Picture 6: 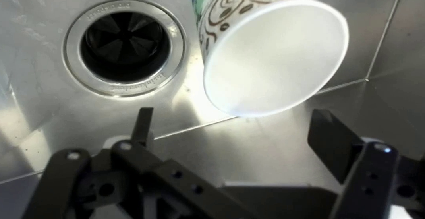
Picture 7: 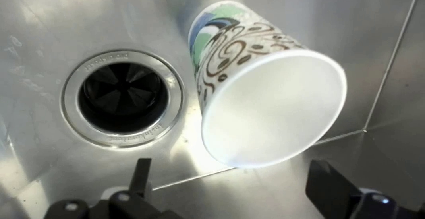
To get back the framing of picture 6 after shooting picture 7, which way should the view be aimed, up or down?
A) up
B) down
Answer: B
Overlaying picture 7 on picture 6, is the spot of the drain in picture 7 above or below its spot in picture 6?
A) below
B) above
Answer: A
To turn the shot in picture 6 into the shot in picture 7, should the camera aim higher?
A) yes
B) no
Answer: A
